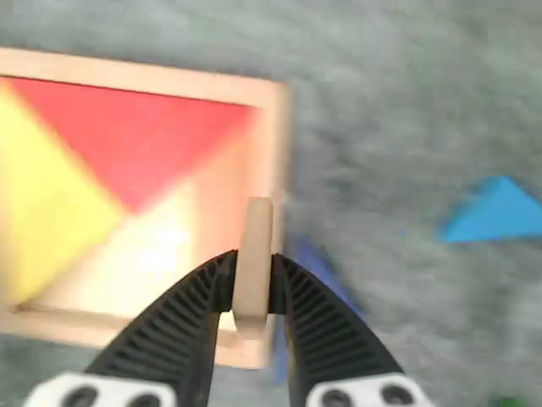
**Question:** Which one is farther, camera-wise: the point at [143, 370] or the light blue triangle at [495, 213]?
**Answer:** The light blue triangle at [495, 213]

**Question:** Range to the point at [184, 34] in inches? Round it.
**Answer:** Approx. 6 in

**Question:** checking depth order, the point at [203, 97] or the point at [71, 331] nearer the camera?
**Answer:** The point at [203, 97]

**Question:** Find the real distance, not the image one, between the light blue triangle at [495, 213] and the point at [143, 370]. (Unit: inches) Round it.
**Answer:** Approx. 5 in

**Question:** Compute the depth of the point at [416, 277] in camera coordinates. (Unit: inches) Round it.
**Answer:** Approx. 7 in

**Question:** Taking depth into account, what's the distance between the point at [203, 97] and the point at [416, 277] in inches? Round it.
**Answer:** Approx. 5 in

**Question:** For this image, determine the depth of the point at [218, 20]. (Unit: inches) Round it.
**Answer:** Approx. 6 in

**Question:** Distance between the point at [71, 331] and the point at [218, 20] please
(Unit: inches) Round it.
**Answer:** Approx. 6 in

